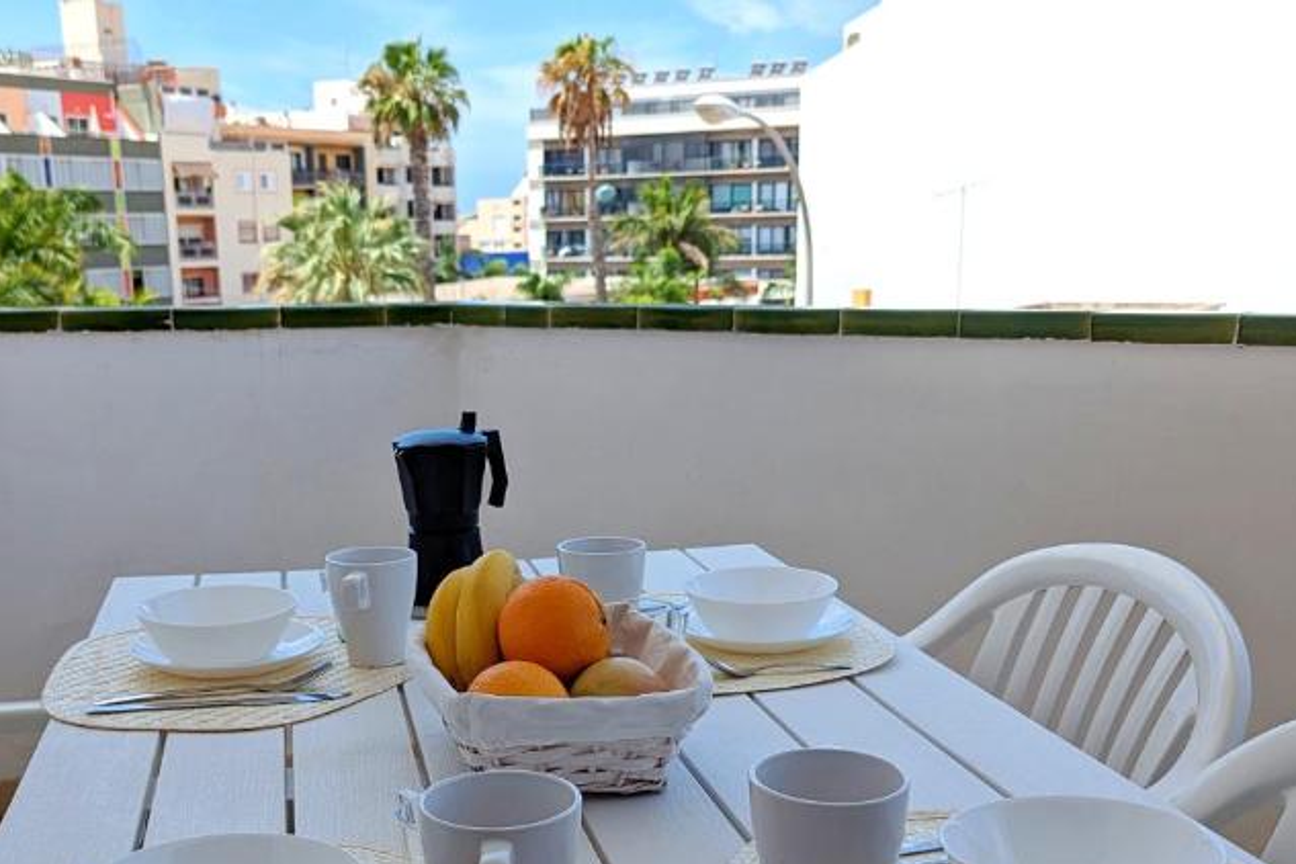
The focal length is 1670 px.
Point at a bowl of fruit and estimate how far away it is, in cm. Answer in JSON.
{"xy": [555, 678], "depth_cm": 113.9}
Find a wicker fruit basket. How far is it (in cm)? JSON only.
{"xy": [580, 723], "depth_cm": 108.3}
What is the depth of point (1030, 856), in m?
0.959
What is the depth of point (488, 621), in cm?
121.1
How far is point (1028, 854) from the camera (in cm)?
95.9
